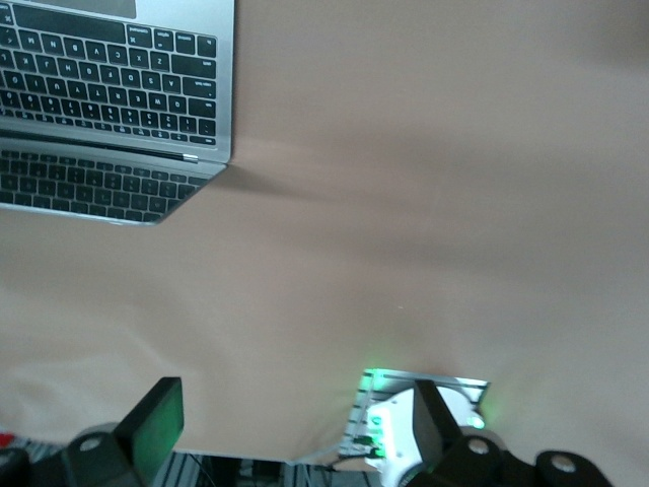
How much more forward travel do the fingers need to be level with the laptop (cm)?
23.4 cm
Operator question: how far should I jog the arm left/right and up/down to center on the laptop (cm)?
left: 18.9 cm / up: 18.6 cm
